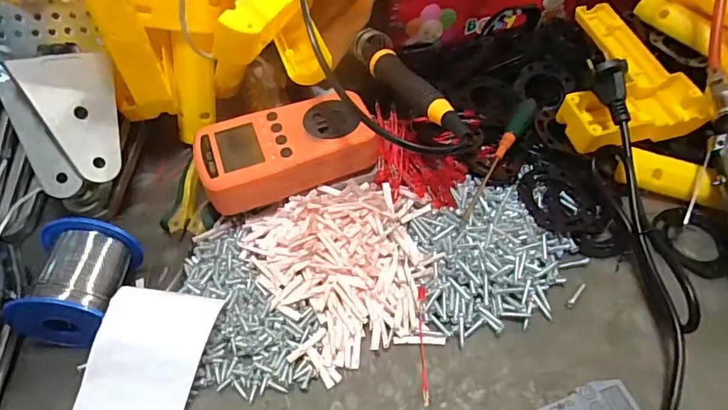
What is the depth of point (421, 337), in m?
0.310
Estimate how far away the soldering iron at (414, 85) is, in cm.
36.1
